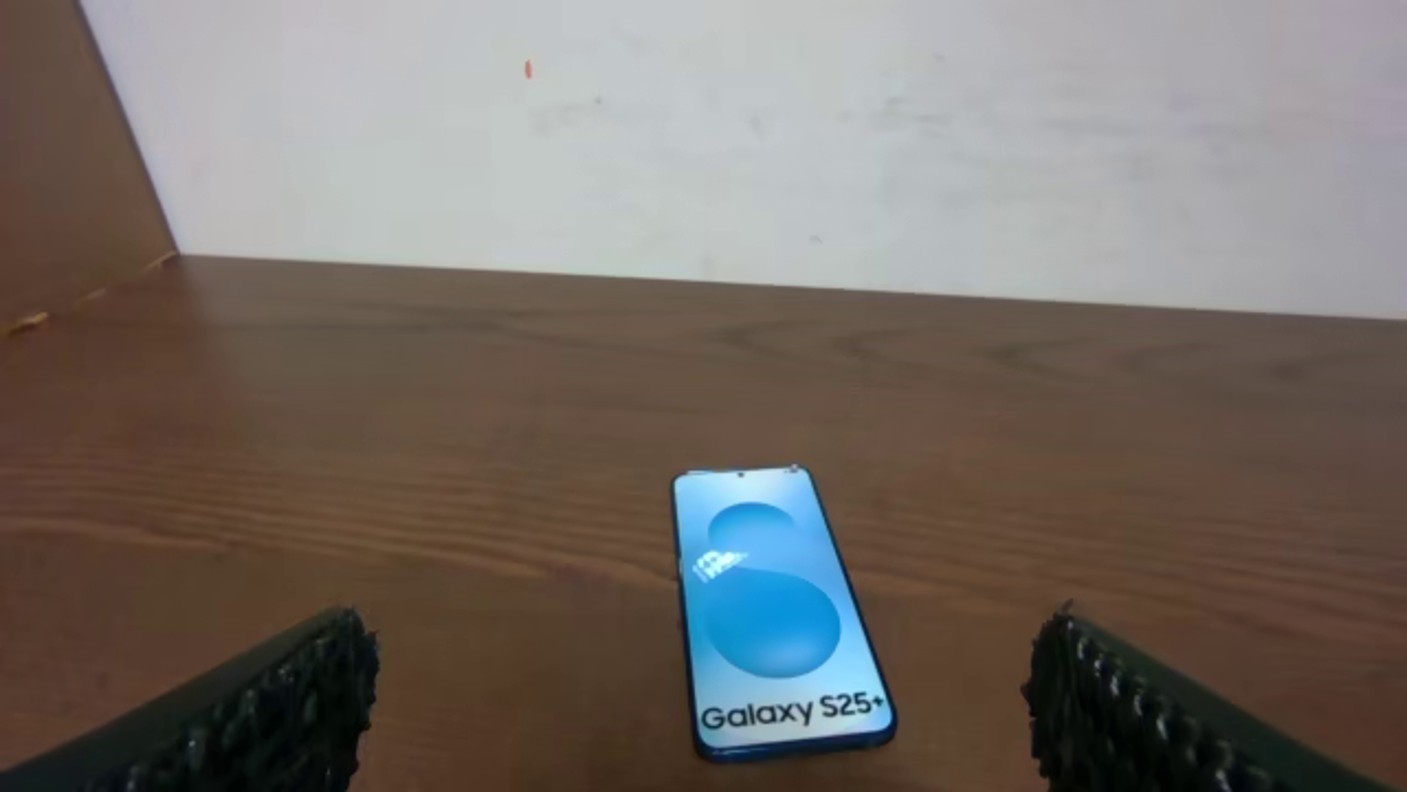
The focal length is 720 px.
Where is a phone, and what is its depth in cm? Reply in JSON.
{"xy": [788, 691], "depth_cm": 27.1}
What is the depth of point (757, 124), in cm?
55.6
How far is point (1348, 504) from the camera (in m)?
0.380
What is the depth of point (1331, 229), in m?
0.553
